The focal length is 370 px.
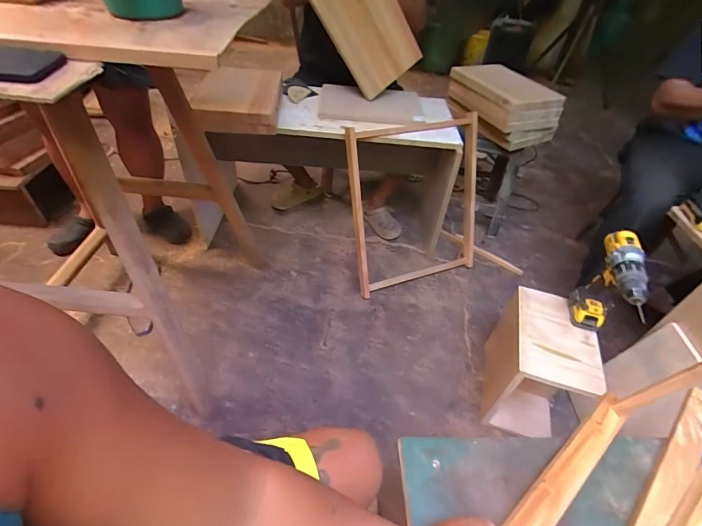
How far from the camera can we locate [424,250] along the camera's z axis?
4.961ft

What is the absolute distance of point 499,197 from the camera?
151.3cm

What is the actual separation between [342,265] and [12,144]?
1.249m

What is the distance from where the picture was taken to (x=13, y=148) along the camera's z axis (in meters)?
1.299

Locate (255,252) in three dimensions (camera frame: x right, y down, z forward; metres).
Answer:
(-0.369, -0.040, 1.421)

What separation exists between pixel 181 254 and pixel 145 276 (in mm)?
741

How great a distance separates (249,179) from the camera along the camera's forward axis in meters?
1.807

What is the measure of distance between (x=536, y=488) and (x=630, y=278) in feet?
1.652

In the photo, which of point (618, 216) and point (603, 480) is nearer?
point (603, 480)

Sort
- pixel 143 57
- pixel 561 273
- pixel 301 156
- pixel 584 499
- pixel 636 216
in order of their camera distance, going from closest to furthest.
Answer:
pixel 143 57, pixel 584 499, pixel 636 216, pixel 301 156, pixel 561 273

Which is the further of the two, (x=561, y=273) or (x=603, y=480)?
(x=561, y=273)

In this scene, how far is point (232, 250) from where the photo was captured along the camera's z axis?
1.452 metres

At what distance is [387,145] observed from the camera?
1.160 metres

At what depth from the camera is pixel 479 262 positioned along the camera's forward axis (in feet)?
4.954

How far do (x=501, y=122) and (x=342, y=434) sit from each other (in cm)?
111.6

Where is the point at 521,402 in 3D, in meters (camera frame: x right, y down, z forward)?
(0.504, 0.414, 1.086)

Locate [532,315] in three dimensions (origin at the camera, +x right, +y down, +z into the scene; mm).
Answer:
(477, 139, 964)

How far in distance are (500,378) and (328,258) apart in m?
0.755

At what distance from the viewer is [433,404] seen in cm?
108.6

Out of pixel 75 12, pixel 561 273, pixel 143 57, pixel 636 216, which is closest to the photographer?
pixel 143 57

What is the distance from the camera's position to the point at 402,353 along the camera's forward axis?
3.910 ft

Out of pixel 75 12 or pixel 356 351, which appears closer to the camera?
pixel 75 12

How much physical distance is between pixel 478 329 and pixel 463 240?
15.67 inches
